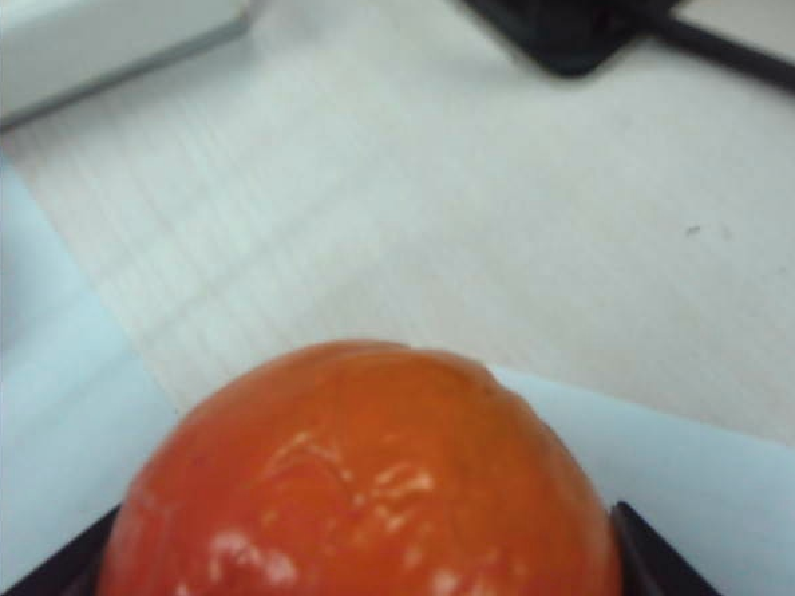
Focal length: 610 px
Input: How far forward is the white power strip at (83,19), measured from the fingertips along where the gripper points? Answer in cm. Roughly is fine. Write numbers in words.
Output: eleven centimetres
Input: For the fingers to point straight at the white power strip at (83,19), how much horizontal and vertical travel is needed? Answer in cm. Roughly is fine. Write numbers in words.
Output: eight centimetres left and five centimetres up
